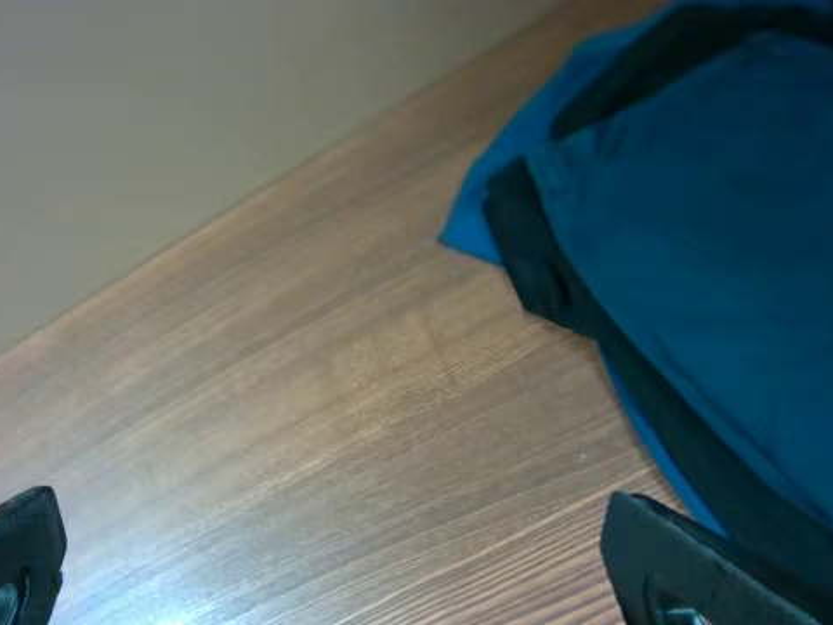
claw alignment to the dark cloth at <764, 521> = 259 mm to the right and 192 mm down
approach-axis distance from fingertips to the dark cloth at <764, 521> = 191 mm
